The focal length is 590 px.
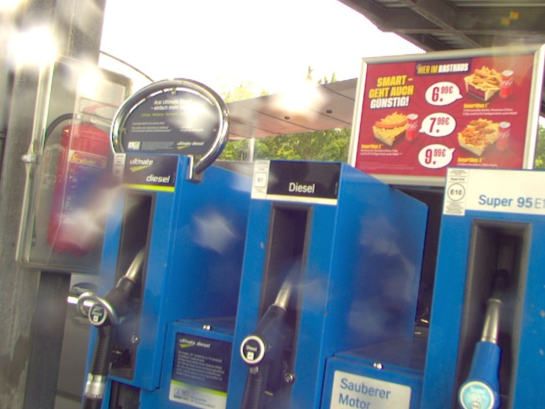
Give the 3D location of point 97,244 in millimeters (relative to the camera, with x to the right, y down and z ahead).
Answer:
(-560, 124, 1885)

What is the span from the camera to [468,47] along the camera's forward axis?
1.40m

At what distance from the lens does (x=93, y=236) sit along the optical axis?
6.12 ft

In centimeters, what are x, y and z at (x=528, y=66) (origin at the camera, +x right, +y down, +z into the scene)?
(51, -26, 121)

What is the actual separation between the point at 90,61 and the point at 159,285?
1276mm

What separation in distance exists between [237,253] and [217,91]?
0.40 meters

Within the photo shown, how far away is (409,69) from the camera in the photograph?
1489 millimetres

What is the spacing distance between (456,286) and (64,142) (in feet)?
4.63

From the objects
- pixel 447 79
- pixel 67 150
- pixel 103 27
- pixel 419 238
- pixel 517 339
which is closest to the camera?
pixel 447 79

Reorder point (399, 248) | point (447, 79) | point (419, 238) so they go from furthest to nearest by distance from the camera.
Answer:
point (419, 238) → point (399, 248) → point (447, 79)

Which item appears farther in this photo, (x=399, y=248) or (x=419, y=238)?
(x=419, y=238)

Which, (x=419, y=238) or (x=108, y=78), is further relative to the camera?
(x=108, y=78)

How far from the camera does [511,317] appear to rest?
7.29ft

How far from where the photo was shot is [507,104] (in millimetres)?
1248

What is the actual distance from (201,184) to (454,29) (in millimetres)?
672

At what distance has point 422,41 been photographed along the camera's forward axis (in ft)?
4.06

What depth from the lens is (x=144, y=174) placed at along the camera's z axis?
149 cm

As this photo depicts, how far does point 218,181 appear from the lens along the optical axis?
1397mm

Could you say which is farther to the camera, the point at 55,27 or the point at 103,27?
the point at 55,27

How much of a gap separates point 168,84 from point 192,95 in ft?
0.46

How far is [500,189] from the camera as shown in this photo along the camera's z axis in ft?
4.26

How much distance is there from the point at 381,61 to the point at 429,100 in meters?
0.14

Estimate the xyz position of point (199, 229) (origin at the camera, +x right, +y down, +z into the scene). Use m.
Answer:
(-0.17, 0.05, 1.35)
